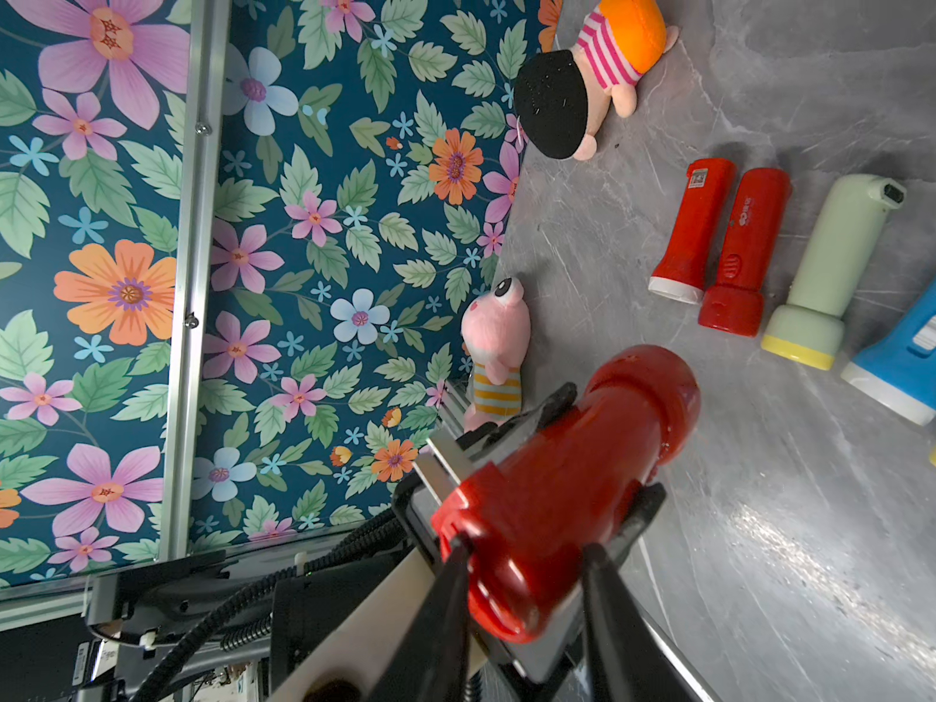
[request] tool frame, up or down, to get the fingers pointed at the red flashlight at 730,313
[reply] Move down.
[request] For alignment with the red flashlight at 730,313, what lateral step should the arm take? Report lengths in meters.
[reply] Approximately 0.162 m to the right.
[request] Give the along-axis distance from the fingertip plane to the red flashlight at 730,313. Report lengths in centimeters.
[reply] Estimated 22.0 cm.
